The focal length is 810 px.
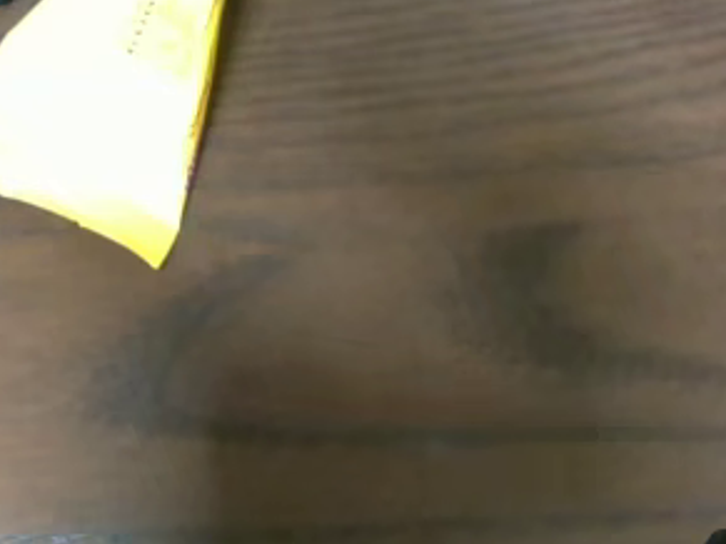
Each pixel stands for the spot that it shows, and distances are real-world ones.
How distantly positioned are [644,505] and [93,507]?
132mm

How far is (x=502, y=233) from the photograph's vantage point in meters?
0.22

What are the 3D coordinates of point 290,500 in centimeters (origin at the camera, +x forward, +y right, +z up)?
(19.1, -1.8, -5.5)

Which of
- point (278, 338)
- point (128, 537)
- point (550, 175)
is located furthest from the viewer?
point (550, 175)

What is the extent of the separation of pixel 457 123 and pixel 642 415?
3.59 inches

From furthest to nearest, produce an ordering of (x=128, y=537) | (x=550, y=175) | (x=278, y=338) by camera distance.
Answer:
1. (x=550, y=175)
2. (x=278, y=338)
3. (x=128, y=537)

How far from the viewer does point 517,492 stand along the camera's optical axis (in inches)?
7.75

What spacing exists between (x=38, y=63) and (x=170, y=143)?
0.125 feet

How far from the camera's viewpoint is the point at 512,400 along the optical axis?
0.20m

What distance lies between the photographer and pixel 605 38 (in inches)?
9.60

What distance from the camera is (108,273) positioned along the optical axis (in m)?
0.21

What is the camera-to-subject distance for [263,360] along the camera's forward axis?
202mm

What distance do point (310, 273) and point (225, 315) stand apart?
2.5 centimetres

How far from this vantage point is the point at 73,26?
0.20 meters

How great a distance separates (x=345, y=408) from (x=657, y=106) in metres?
0.12

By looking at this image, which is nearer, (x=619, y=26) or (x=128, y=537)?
(x=128, y=537)

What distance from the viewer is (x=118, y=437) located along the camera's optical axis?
0.19 meters

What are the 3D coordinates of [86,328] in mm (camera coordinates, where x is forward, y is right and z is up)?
(200, -71, -14)

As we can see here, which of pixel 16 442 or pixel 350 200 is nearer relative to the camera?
pixel 16 442

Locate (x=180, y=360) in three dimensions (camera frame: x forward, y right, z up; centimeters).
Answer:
(20.0, -4.6, -2.2)

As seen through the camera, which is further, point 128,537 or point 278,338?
point 278,338

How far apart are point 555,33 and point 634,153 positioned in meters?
0.04

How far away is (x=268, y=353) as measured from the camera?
0.665 ft
